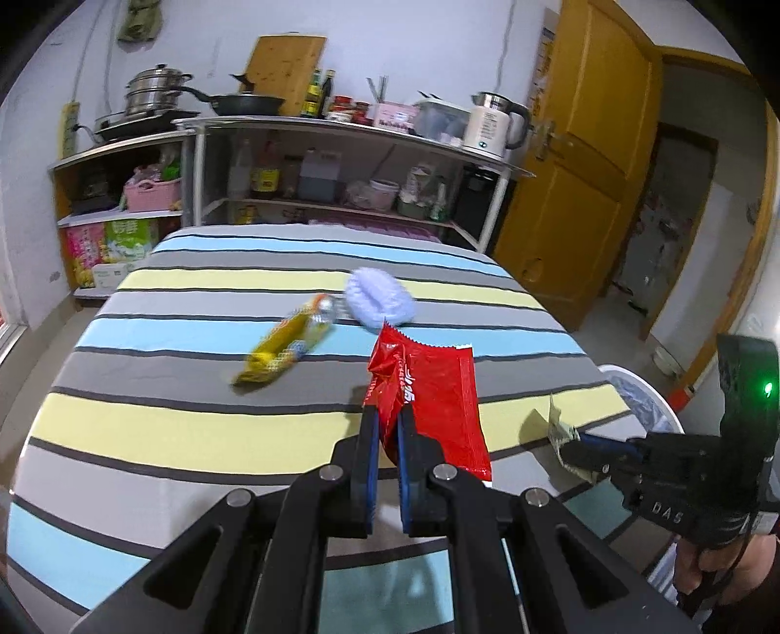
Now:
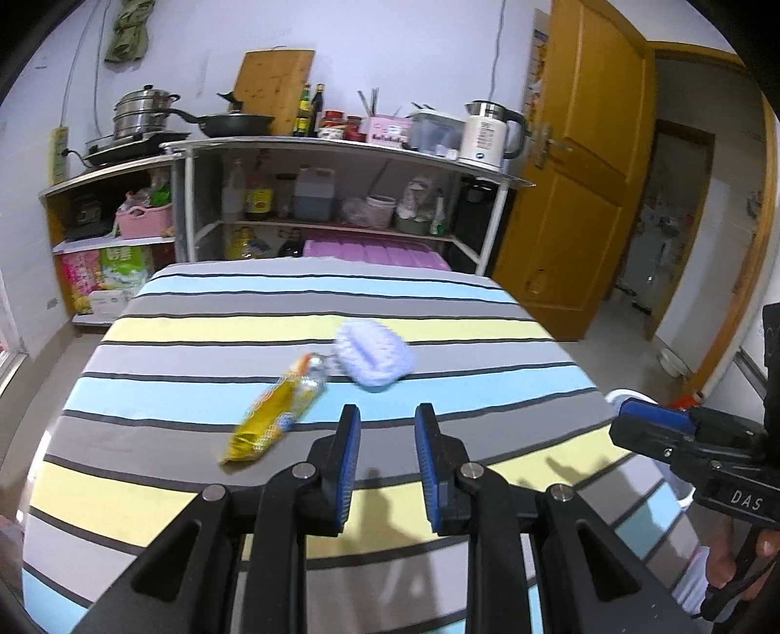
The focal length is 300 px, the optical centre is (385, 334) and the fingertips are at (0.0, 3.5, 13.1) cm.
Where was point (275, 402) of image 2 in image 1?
[290, 329]
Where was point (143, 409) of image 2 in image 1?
[158, 342]
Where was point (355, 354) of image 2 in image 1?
[363, 298]
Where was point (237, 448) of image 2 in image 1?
[251, 366]
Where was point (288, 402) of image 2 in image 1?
[302, 331]
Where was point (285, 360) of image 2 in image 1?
[298, 302]
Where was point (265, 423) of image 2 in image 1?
[279, 347]
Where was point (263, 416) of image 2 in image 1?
[277, 341]
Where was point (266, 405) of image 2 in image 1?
[280, 332]
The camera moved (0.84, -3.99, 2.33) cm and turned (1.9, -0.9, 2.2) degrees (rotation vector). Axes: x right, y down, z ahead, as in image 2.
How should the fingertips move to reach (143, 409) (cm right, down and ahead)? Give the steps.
Match in image 1: (158, 342)
Lens distortion: too large to triangulate
Estimated depth ~ 17.8 cm
Right of the camera ~ -19.6 cm
Down from the camera ~ 6.0 cm
From the fingertips = (right, down, depth) - fingertips = (-19.6, 6.0, 17.8) - (0.0, 3.5, 13.1) = (-19.6, 2.5, 4.7) cm
Between the fingers? no
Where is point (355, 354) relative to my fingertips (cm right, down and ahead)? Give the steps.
Match in image 1: (363, 298)
Lens distortion: small
Corrected for the turn = (363, 298) rotated by (-1.9, 0.9, -2.2) degrees = (367, 309)
Parallax in y = 309 - 354 = -45 px
Pixels from centre = 309 - 334 = -25 px
Depth = (focal length * move down - pixels from centre * move ahead) / parallax = (300 * (-3.99) - (-25) * 2.33) / (-45) = (-1197 - (-58.25)) / (-45) = -1138.75 / (-45) = 25.3 cm
Right of the camera = (x - centre x) * depth / focal length = (355 - 385) * 25.3 / 300 = -2.5 cm
Down from the camera = (y - centre y) * depth / focal length = (354 - 334) * 25.3 / 300 = 1.7 cm
From the fingertips = (right, down, depth) - fingertips = (-2.5, 1.7, 25.3) - (0.0, 3.5, 13.1) = (-2.5, -1.8, 12.2) cm
Between the fingers? no
